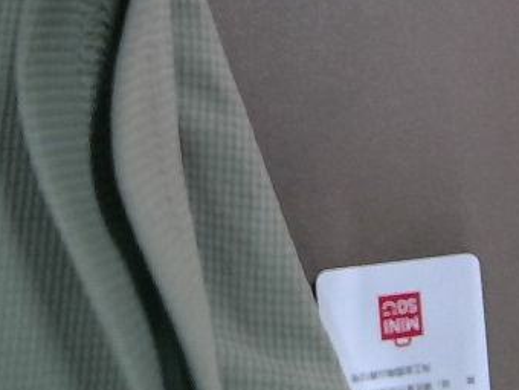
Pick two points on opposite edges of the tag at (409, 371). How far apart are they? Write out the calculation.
Actual size ≈ 3.5 cm
Edges: (346, 379), (487, 362)
Size in the image = √((487 - 346)² + (379 - 362)²) = 142 px
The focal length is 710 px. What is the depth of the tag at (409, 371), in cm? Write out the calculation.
Distance = focal length × actual size / size in the image = 710 × 3.5 / 142 = 17.5 cm
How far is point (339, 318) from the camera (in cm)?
16.3
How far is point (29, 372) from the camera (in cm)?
14.6
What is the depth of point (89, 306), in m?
0.148
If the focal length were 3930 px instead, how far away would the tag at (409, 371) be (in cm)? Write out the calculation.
Distance = focal length × actual size / size in the image = 3930 × 3.5 / 142 = 96.9 cm
